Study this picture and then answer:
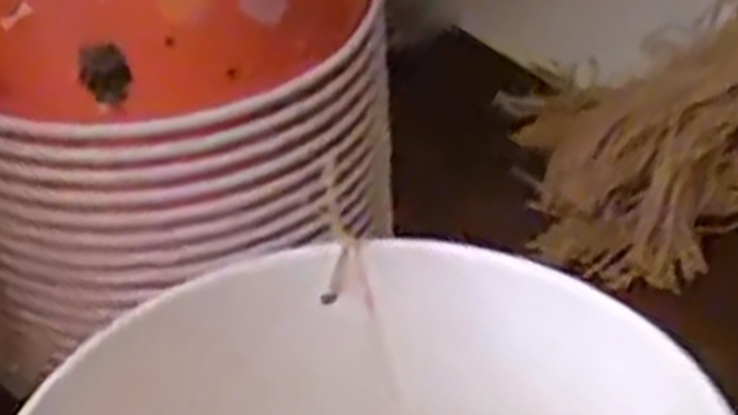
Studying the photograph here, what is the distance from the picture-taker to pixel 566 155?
0.561 meters

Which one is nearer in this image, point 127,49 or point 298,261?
point 298,261

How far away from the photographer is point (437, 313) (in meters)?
0.328

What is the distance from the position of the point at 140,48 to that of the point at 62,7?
0.024 m

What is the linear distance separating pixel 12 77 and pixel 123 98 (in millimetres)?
33

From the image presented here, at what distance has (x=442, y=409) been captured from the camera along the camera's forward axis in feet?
1.074

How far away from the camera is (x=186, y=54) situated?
37.8 centimetres

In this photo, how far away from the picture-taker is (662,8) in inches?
32.24

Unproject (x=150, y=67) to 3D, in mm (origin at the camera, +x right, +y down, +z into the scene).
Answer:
(-63, -41, 377)

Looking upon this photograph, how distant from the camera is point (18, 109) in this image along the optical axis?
38.7cm

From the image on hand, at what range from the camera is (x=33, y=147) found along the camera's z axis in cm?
39.9

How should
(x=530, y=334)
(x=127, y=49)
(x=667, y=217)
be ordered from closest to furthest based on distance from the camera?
1. (x=530, y=334)
2. (x=127, y=49)
3. (x=667, y=217)

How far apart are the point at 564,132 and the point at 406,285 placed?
0.253 metres

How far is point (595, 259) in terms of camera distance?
0.521 meters

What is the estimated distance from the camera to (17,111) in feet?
1.270

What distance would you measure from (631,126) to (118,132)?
25.2cm

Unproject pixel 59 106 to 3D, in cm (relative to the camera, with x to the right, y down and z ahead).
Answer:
(-9.0, -2.9, 38.1)

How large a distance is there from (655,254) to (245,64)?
208 mm

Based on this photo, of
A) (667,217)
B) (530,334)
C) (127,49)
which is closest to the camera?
(530,334)

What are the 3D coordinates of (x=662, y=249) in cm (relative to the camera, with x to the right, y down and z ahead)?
(12.0, 1.7, 51.0)

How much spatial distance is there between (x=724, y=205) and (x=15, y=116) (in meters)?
0.298

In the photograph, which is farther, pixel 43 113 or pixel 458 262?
pixel 43 113

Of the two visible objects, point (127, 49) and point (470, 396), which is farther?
point (127, 49)
